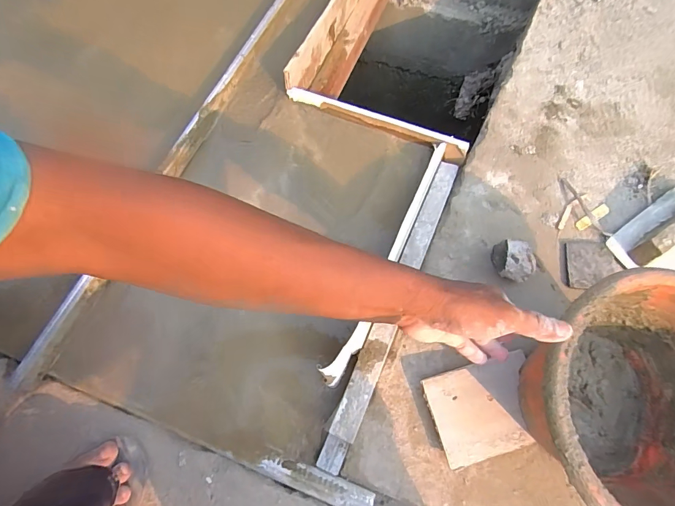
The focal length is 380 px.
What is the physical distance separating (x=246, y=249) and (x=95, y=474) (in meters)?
0.271

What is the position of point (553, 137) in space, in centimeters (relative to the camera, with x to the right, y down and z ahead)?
(34.7, -18.5, 60.6)

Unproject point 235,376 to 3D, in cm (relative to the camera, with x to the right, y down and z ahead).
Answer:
(-13.2, 16.1, 49.1)

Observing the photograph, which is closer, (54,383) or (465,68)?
(54,383)

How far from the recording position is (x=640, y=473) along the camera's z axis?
426mm

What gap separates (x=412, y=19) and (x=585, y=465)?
0.950m

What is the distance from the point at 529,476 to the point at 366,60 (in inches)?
38.74

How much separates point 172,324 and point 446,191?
443 mm

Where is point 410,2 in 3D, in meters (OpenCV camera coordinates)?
(0.172, -0.591, 0.889)

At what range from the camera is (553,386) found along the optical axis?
32.3cm

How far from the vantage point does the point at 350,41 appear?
29.68 inches

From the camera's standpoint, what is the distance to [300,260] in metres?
0.245

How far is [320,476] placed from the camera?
448mm

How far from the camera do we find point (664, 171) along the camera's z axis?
579 millimetres

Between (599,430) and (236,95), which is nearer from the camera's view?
(599,430)

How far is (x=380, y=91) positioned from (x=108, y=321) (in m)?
0.901

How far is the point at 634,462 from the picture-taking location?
0.438 metres

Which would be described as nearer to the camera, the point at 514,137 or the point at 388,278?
the point at 388,278

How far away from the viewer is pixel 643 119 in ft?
2.017

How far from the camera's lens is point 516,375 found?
47.7cm

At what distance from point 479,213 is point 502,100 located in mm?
215

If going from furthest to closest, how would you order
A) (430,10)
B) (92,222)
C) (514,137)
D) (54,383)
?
(430,10) > (514,137) > (54,383) > (92,222)

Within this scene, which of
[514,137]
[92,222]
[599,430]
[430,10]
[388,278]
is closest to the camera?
[92,222]
